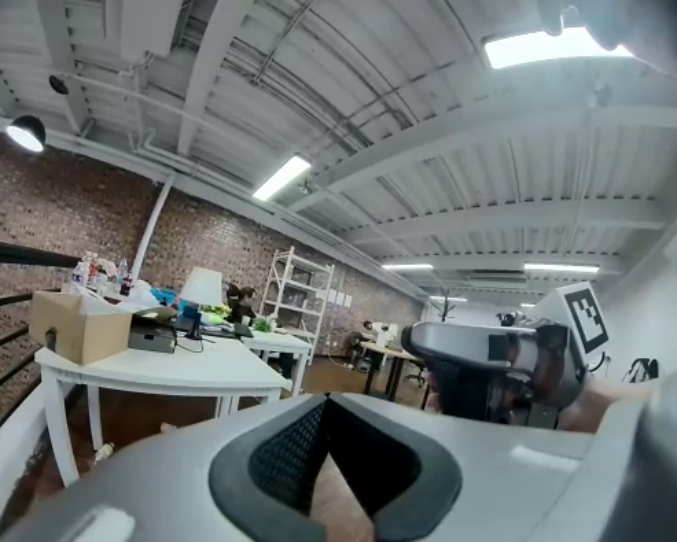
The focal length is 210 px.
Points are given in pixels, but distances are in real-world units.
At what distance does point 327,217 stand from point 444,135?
2994 mm

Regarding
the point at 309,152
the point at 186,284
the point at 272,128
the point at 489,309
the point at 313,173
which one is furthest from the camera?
the point at 489,309

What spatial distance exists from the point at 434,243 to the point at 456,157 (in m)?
2.456

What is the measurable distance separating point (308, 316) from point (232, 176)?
3139 mm

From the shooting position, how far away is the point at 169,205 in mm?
2617

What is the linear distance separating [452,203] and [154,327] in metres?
3.582

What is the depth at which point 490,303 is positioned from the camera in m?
5.243

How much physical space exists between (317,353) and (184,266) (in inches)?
130.00

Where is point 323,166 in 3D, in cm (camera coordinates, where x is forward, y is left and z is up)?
(281.6, 19.8, 148.9)

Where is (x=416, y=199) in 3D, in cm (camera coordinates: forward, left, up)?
(308.1, -120.7, 111.1)

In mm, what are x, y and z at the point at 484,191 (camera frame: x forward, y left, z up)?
(2445, -1950, 1096)

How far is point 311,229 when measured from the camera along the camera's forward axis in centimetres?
410.9

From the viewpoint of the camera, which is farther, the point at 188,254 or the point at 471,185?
the point at 188,254

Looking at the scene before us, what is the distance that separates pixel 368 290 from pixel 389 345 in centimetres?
278.8

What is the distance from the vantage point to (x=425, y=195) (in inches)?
115.47

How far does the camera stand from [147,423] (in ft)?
2.794

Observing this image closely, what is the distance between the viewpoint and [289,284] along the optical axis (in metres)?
3.946

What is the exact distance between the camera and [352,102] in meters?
1.760

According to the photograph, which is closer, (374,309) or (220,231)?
(220,231)

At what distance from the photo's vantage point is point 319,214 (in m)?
4.271

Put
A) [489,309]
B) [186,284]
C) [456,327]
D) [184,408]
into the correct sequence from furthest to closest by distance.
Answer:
[489,309], [184,408], [186,284], [456,327]

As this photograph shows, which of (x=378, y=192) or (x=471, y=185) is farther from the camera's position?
(x=378, y=192)

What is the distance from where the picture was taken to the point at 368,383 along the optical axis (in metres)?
2.841
